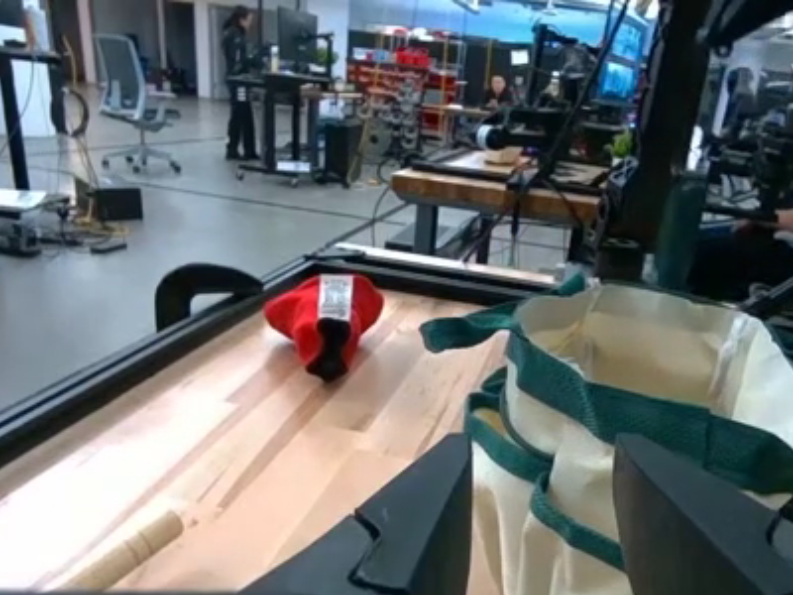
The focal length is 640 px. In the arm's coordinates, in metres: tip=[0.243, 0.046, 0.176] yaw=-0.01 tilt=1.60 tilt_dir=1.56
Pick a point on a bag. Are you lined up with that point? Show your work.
Bag: at (635, 359)
Where the gripper would land if lowered vertically: below the image
Gap right in the image ≈ 0.078 m
Gap up in the image ≈ 0.247 m
Image right, in the arm's axes = (cos(yaw), sin(yaw)) = (cos(-0.01), sin(-0.01)) = (1.000, -0.010)
Image up, in the arm's axes = (-sin(yaw), cos(yaw)) = (0.010, 1.000)
Move = gap right × image right + gap up × image up = 0.078 × (1.000, -0.010) + 0.247 × (0.010, 1.000) = (0.080, 0.246) m
New position = tip + move = (0.243, 0.046) + (0.080, 0.246) = (0.323, 0.292) m
Distance to move = √(0.080² + 0.246²) = 0.259 m
Lined up (within 0.02 m)? 0.259 ≥ 0.02, so no
